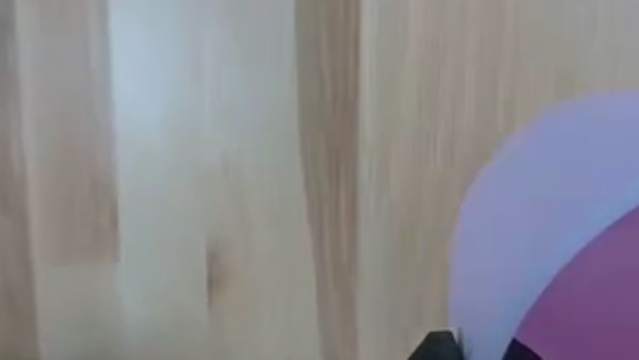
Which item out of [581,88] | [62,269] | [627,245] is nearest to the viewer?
[627,245]

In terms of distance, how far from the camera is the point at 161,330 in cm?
35.5

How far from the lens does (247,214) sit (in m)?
0.35

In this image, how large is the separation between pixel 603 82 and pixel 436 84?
3.43 inches

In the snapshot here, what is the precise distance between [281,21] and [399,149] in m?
0.09

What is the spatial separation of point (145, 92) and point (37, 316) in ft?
0.43

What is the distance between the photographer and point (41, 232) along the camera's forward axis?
35.2cm

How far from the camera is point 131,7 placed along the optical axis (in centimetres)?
33.7

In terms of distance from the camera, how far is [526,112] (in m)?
0.34

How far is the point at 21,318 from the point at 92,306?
37mm

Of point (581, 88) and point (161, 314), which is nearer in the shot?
point (581, 88)

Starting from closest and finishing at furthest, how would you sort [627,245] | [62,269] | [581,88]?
[627,245] → [581,88] → [62,269]

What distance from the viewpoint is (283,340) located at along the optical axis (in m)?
0.35

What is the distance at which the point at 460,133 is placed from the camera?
33.8cm

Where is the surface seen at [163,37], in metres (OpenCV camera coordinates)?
(-0.074, -0.068, 0.339)

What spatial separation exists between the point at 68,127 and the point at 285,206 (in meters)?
0.11

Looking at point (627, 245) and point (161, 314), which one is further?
point (161, 314)

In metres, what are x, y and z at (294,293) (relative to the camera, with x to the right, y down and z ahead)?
(-0.013, 0.061, 0.350)

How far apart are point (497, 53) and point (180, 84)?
0.16 m

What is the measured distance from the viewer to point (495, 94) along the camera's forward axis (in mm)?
335

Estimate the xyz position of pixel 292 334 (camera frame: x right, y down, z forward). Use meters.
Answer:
(-0.014, 0.083, 0.353)

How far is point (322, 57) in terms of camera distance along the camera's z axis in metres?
0.34

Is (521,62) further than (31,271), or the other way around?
(31,271)
